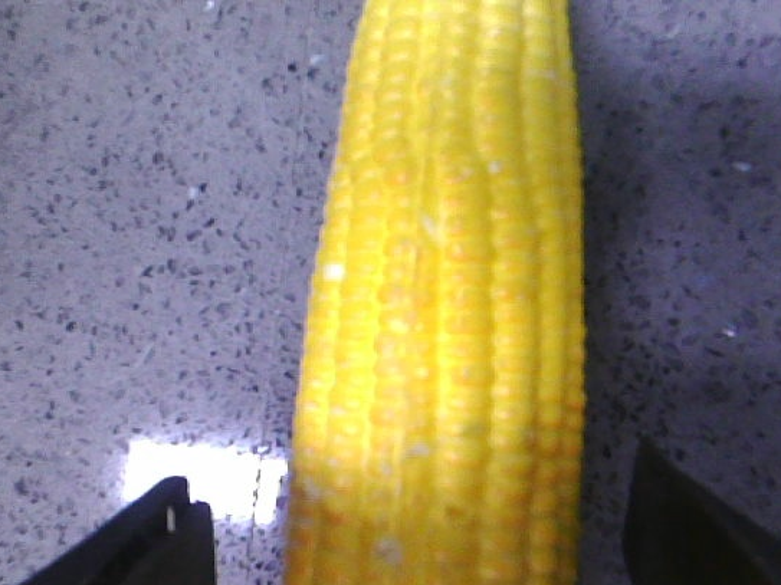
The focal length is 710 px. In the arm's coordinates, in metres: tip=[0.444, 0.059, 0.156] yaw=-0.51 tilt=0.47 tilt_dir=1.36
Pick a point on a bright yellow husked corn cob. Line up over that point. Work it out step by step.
Bright yellow husked corn cob: at (432, 523)
Where the gripper would land: (419, 522)
Error right in the image ≈ 0.004 m
Error up in the image ≈ 0.001 m
Image right, in the arm's axes = (cos(yaw), sin(yaw)) = (cos(-0.51), sin(-0.51)) = (0.873, -0.488)
Image up, in the arm's axes = (-sin(yaw), cos(yaw)) = (0.488, 0.873)
Move = error right × image right + error up × image up = 0.004 × (0.873, -0.488) + 0.001 × (0.488, 0.873) = (0.004, -0.001) m
Target = tip + move = (0.444, 0.059) + (0.004, -0.001) = (0.448, 0.058) m
Distance to move = √(0.004² + (-0.001)²) = 0.004 m
Lined up before the move (within 0.02 m)? 0.004 < 0.02, so yes
